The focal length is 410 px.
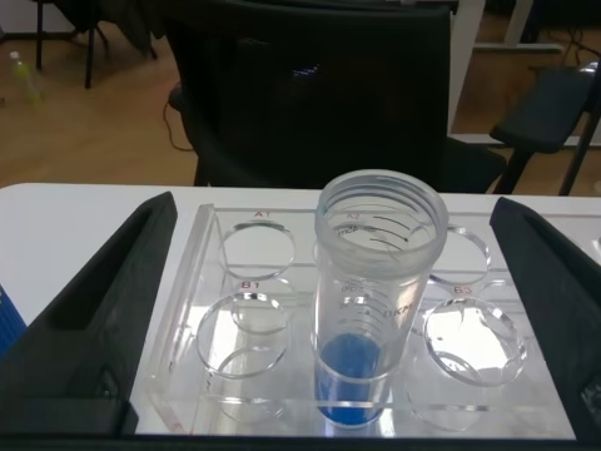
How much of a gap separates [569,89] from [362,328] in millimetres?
541

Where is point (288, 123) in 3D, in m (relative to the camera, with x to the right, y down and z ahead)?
(-0.015, -0.124, 0.491)

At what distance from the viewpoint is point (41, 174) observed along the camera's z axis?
57.73 inches

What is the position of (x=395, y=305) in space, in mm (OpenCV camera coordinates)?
(23, 19, 97)

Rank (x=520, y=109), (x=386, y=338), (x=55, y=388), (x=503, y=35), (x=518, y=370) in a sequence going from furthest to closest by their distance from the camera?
(x=503, y=35) > (x=520, y=109) > (x=518, y=370) > (x=386, y=338) > (x=55, y=388)

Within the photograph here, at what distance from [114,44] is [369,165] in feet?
7.935

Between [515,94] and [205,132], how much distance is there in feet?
5.685

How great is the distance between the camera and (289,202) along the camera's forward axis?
27.2cm

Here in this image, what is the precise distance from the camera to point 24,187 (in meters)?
0.291

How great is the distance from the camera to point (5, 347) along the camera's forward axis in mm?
142

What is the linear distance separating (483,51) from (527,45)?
0.876 ft

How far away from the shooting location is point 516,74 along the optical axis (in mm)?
2006

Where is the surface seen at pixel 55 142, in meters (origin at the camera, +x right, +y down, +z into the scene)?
(-0.993, -0.338, 1.622)

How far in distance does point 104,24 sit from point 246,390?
2.960m

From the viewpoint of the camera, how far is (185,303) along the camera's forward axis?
0.131 meters

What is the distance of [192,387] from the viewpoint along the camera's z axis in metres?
0.179

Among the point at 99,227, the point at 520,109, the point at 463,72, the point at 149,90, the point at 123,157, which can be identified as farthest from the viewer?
the point at 149,90

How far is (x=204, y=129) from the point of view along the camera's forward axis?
64.1 centimetres

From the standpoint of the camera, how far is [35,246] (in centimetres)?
24.8

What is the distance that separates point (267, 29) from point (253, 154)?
261 millimetres

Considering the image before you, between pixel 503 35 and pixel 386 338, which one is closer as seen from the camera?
pixel 386 338

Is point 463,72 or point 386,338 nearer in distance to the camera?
point 386,338

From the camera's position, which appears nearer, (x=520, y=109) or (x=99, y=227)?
(x=99, y=227)
